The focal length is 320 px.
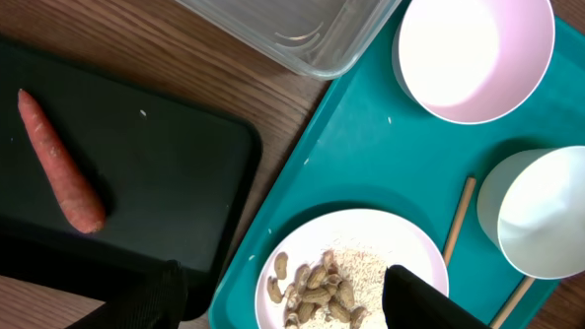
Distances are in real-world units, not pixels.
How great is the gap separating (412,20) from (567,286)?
331mm

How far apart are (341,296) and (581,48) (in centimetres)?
30.5

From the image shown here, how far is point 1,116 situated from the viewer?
265mm

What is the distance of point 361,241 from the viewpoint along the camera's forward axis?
0.31 metres

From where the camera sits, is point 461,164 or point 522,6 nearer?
point 522,6

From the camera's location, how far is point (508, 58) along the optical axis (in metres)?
0.27

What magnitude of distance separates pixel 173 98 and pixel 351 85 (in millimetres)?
156

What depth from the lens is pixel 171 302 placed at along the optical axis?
85 millimetres

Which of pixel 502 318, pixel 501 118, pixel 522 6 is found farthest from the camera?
pixel 502 318

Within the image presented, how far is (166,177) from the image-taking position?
0.943 ft

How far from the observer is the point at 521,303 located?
337 millimetres

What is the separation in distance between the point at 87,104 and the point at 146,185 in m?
0.09

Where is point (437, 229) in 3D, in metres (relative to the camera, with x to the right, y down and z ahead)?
(0.143, 0.064, 0.318)

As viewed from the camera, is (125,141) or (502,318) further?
(502,318)

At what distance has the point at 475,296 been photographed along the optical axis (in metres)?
0.34

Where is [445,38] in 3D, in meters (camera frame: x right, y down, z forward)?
(0.131, -0.108, 0.275)

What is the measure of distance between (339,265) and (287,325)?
0.08 metres

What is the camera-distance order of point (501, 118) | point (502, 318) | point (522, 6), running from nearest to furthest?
point (522, 6) → point (501, 118) → point (502, 318)

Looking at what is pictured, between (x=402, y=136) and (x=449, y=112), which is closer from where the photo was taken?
(x=449, y=112)

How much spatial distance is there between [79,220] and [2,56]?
5.84 inches

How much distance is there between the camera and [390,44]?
279 millimetres

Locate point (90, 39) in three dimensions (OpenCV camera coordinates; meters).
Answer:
(-0.169, -0.104, 0.262)

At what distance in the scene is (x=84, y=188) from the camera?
267 mm
